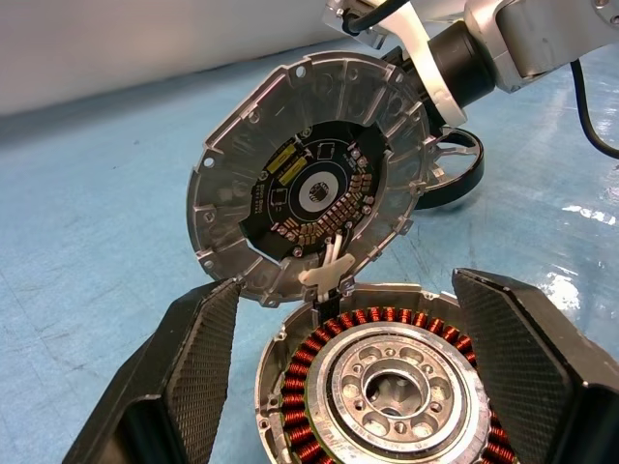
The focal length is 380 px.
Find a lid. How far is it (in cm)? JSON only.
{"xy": [321, 157], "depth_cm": 12.3}
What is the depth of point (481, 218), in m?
0.247
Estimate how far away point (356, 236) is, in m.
0.147
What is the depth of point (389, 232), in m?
0.155
